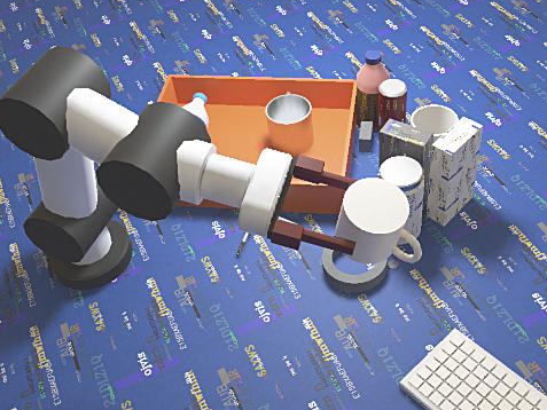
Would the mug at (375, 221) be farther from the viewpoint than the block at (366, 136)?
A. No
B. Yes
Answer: A
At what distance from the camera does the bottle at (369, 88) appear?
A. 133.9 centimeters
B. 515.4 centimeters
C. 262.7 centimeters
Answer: A
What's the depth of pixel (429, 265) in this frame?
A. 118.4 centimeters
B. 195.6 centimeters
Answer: A
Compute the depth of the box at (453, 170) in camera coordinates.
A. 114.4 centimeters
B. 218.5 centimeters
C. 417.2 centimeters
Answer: A
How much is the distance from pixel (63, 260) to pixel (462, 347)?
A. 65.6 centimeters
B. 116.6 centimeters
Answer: A
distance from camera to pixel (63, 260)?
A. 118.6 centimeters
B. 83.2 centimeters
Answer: A
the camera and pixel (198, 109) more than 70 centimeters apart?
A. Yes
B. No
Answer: A
